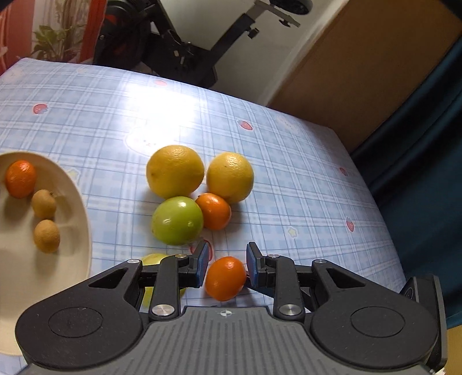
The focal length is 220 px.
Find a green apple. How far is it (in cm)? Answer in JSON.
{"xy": [177, 223], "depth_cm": 17.6}
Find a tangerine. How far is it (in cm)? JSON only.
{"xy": [215, 208], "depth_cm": 21.2}
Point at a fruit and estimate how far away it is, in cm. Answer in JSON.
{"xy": [175, 168], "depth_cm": 19.3}
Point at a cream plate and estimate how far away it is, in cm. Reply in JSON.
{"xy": [53, 275], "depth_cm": 13.1}
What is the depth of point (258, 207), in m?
0.284
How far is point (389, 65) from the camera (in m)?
0.403
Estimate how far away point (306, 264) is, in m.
0.269
